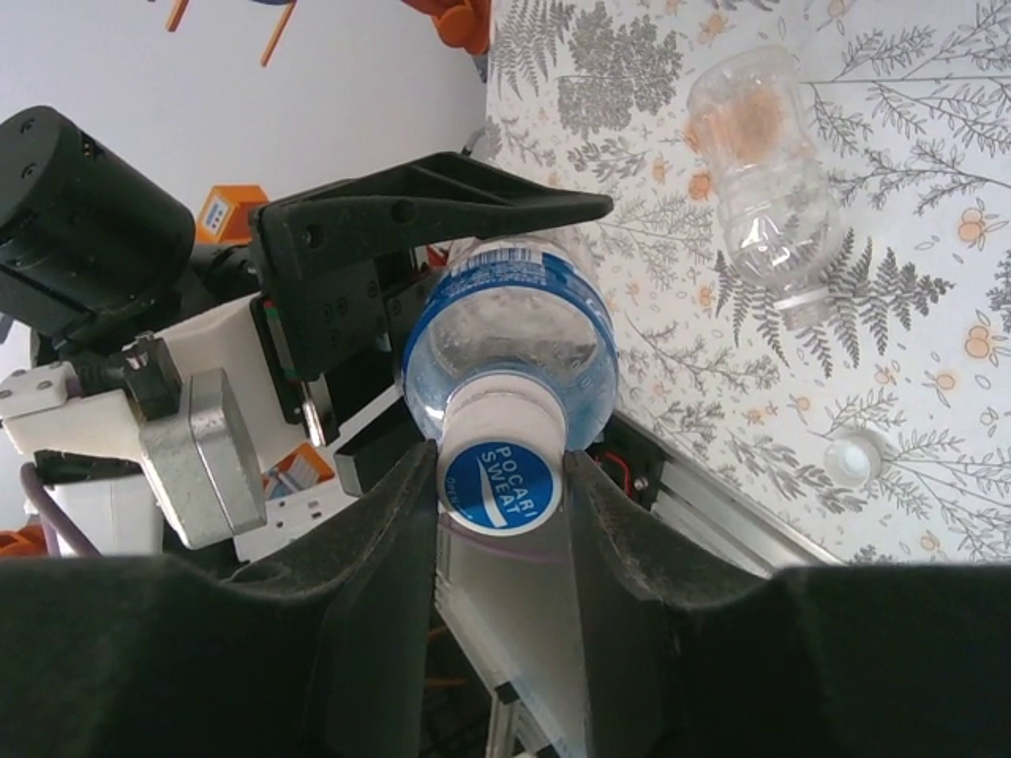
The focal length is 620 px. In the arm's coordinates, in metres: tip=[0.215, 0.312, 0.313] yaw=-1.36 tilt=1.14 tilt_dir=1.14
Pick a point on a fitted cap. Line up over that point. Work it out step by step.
Fitted cap: pixel (499, 479)
Where the gripper would land: (501, 456)
Offset right in the image ≈ 0.009 m
Offset up in the image ≈ -0.001 m
Image right, in the arm's axes = (cos(yaw), sin(yaw)) = (cos(-1.36), sin(-1.36)) = (0.209, -0.978)
Image up, in the arm's axes = (-sin(yaw), cos(yaw)) = (0.978, 0.209)
Move = offset right × image right + offset up × image up = 0.009 × (0.209, -0.978) + (-0.001) × (0.978, 0.209) = (0.001, -0.009) m
New position = tip + move = (0.215, 0.312) + (0.001, -0.009) = (0.216, 0.303) m
Distance to move = √(0.001² + (-0.009)²) = 0.009 m
Lined up before the move (within 0.02 m)? 0.009 < 0.02, so yes
